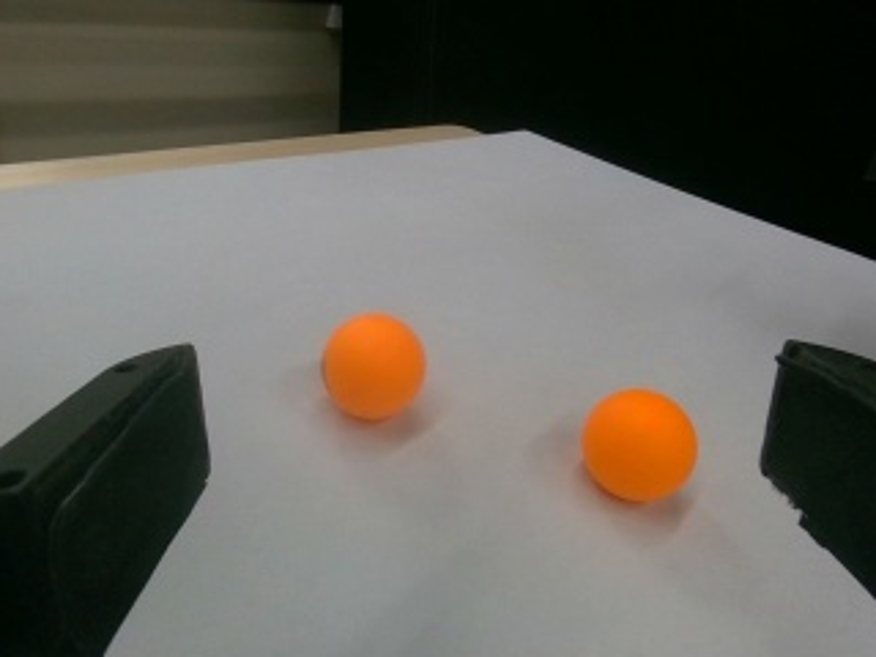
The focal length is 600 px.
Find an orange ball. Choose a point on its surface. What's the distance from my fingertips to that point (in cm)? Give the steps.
Where the fingertips would meet: pixel (475, 368), depth ~ 11.4 cm
Orange ball: pixel (639, 439), depth ~ 20.1 cm
Ahead = object depth - fingertip depth = 20.1 - 11.4 = 8.7 cm
Right of the fingertips ~ 6.3 cm
Down from the fingertips ~ 3.0 cm
Straight-line distance = sqrt(ahead**2 + right**2 + down**2) = sqrt(8.7**2 + 6.3**2 + 3.0**2) = 11.2 cm
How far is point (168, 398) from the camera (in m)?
0.08
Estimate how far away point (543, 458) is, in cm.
23.2
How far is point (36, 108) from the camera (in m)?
1.28
